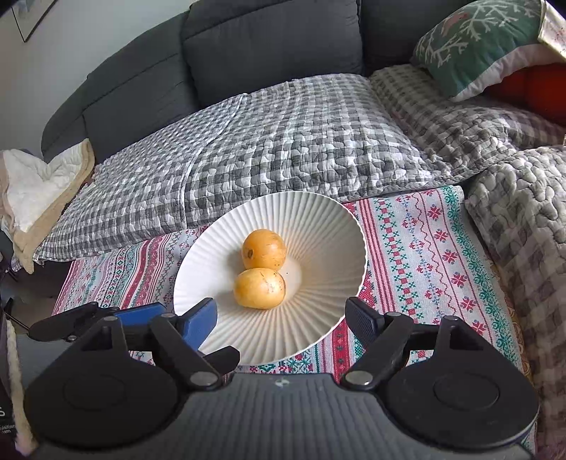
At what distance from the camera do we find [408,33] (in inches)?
19.21

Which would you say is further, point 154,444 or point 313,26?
point 313,26

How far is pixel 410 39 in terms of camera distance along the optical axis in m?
0.494

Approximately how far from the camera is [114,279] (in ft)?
1.314

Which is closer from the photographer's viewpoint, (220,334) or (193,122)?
(220,334)

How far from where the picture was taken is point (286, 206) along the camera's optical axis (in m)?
0.319

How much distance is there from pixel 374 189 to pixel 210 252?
0.213 m

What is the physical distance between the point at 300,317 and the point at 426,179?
21.1cm

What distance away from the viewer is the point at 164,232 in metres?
0.415

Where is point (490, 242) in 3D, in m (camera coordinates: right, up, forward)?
(0.222, -0.003, 0.215)

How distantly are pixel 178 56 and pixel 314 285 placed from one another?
2.978 ft

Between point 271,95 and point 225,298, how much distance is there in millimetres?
562

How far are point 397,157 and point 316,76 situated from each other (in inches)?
18.34

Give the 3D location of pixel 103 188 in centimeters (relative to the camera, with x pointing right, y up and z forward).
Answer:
(-47.0, 13.6, 57.5)

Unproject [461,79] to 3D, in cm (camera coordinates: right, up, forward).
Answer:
(26.2, 23.3, 26.0)

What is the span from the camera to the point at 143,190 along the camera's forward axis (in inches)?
17.25

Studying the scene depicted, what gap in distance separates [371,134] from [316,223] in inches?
6.36

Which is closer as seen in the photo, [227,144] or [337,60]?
[227,144]

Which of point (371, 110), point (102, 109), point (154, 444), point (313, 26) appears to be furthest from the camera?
point (102, 109)

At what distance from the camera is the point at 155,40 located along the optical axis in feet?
2.241

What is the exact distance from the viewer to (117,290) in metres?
0.372

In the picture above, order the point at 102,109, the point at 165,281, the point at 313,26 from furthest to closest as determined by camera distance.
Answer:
the point at 102,109, the point at 313,26, the point at 165,281

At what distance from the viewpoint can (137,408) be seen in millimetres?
41
